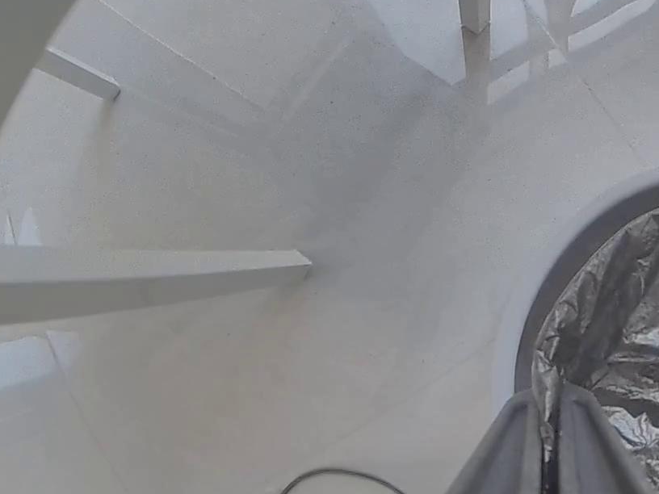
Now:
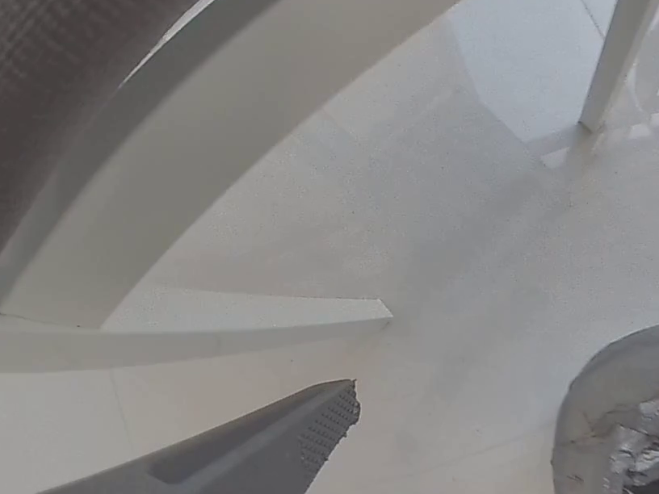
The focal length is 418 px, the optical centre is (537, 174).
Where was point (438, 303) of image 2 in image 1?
[353, 239]
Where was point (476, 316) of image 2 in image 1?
[393, 243]
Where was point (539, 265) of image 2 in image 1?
[446, 179]
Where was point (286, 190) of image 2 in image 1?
[185, 164]
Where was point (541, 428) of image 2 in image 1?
[484, 343]
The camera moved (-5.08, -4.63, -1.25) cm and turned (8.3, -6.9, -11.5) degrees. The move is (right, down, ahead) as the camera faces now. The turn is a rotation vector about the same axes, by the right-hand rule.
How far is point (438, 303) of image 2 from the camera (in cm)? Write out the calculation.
Match in image 1: (353, 239)
Lens distortion: too large to triangulate
Depth ≈ 43.4 cm
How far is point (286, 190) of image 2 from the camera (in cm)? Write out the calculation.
Match in image 1: (185, 164)
Lens distortion: too large to triangulate
Depth ≈ 45.6 cm
